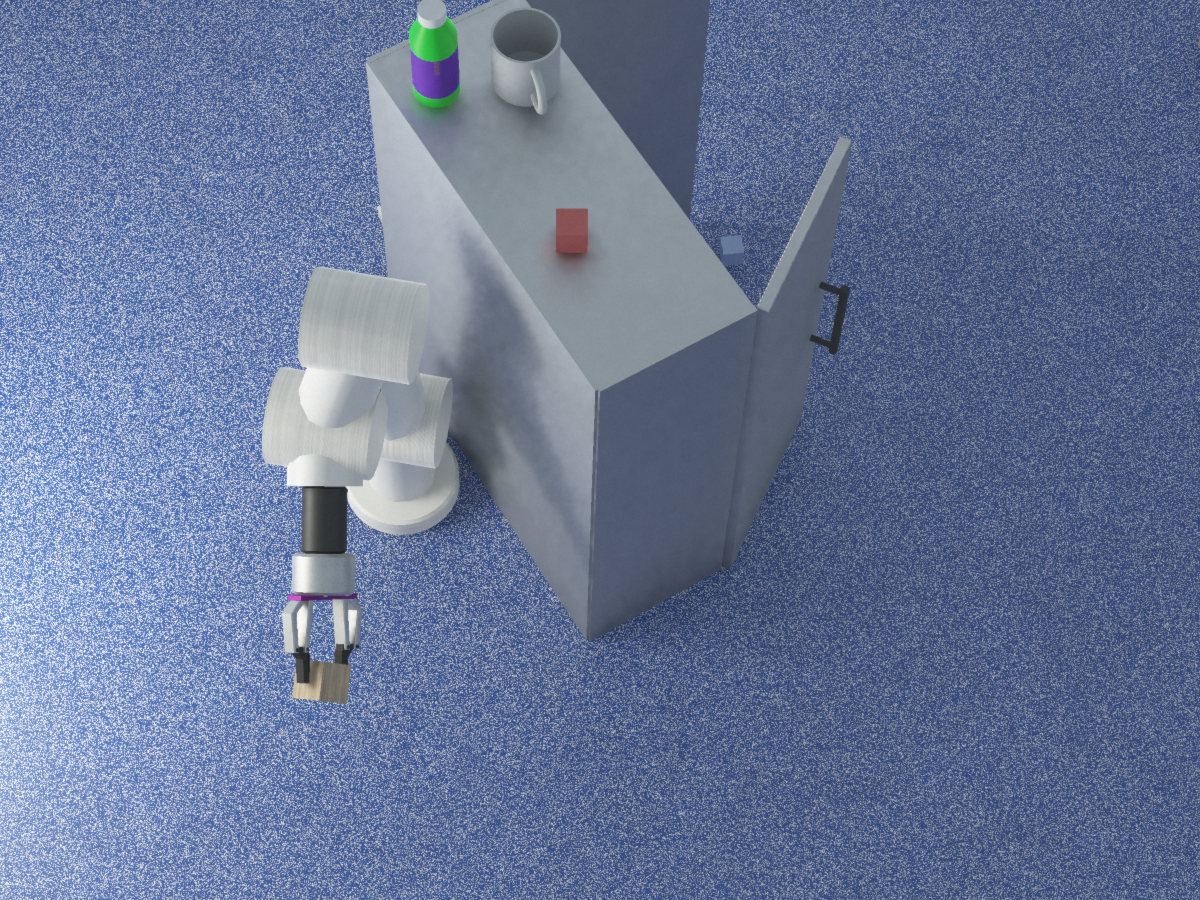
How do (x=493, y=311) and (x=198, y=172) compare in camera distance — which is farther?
(x=198, y=172)

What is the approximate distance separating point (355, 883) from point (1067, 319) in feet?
3.935

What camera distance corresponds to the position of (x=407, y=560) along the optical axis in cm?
308.2

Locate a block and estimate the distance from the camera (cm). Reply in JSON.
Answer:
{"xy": [571, 230], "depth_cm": 255.1}

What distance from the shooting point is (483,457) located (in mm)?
3067

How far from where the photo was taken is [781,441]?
3.081 meters

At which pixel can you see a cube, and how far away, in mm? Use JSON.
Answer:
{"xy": [325, 683], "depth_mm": 2743}

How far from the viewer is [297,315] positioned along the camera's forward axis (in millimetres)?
3252

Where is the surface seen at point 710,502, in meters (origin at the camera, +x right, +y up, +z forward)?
(0.130, -0.062, 2.891)

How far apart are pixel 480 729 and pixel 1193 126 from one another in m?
1.329

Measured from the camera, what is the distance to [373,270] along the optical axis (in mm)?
3288

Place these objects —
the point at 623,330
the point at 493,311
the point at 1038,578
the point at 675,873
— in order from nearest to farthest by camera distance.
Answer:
the point at 623,330
the point at 493,311
the point at 675,873
the point at 1038,578

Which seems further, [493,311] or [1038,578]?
[1038,578]

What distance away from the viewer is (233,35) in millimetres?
3472

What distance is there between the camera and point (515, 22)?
2.652 meters

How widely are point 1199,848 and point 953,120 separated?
1081mm

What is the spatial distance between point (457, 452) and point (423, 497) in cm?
9.9

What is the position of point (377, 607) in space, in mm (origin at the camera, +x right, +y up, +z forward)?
(-275, -195, 3050)

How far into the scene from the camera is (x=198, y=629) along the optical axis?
9.946ft
